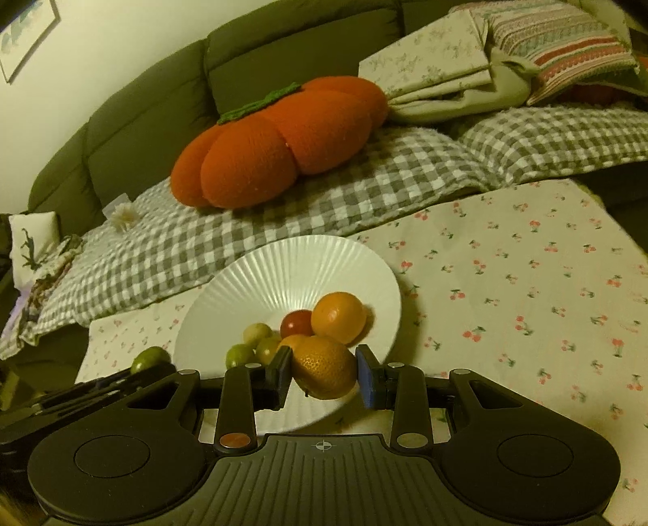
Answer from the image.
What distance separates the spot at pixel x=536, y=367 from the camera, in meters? 0.174 m or so.
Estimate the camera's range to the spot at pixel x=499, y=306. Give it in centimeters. About 22.2 cm.
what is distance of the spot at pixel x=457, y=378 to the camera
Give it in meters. Estimated at 0.085 m.
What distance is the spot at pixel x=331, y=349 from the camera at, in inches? Approximately 5.1 in.
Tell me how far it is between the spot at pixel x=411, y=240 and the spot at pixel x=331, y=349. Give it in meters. Best guess: 0.214 m.
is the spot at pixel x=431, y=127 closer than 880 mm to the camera Yes.
